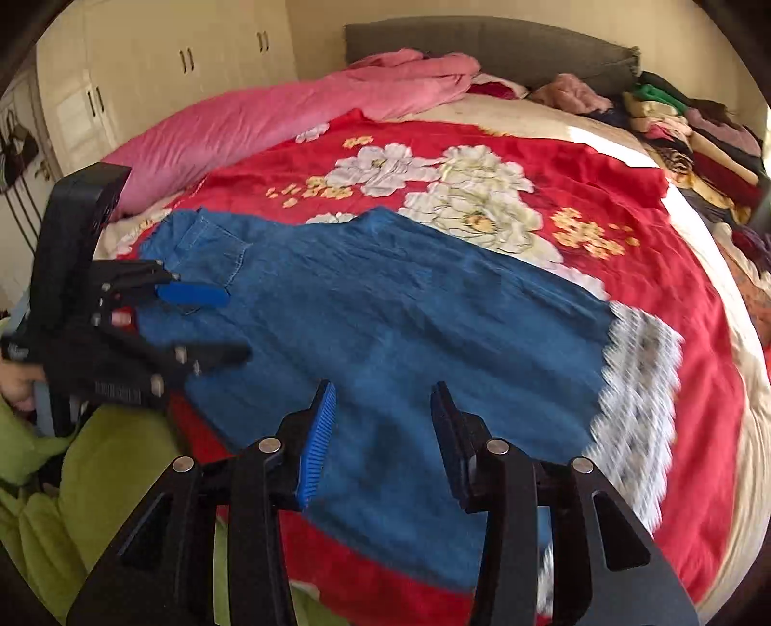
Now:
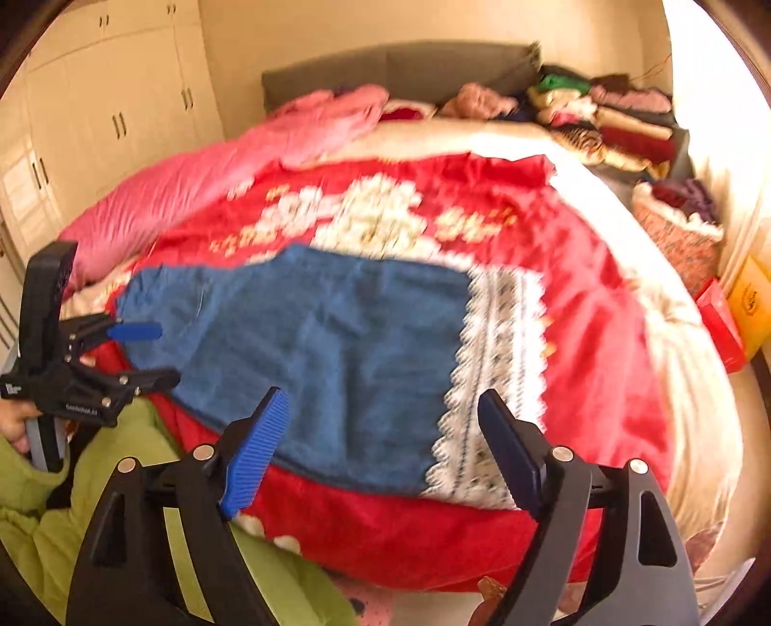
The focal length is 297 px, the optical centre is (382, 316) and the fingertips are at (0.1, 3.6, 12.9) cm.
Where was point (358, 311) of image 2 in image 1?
[464, 325]
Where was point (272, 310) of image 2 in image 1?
[342, 297]
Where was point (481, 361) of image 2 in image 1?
[616, 443]
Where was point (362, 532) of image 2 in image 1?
[408, 615]
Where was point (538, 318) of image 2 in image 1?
[670, 391]
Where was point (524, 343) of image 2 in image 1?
[660, 425]
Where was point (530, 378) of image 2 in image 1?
[659, 474]
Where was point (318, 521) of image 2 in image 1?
[356, 590]
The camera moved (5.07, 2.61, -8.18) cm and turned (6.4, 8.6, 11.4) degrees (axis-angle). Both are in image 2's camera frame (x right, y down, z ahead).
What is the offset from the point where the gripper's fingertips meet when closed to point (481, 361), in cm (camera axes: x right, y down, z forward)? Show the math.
Match in image 1: (616, 443)
Lens distortion: too large to triangulate
Depth ≈ 20.7 cm
Right of the camera ≈ 7.2 cm
Down from the camera ≈ 3.3 cm
From the fingertips = (right, down, depth) - fingertips = (7.2, 3.3, 20.7) - (0.1, 3.6, 12.9) = (7.1, -0.3, 7.8) cm
Between the fingers? no
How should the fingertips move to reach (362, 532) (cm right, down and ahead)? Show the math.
Match in image 1: (408, 615)
Lens distortion: too large to triangulate
Depth ≈ 16.4 cm
Right of the camera ≈ -1.4 cm
Down from the camera ≈ 14.9 cm
From the fingertips = (right, down, depth) - fingertips = (-1.4, 14.9, 16.4) - (0.1, 3.6, 12.9) = (-1.5, 11.3, 3.5) cm
Between the fingers? no
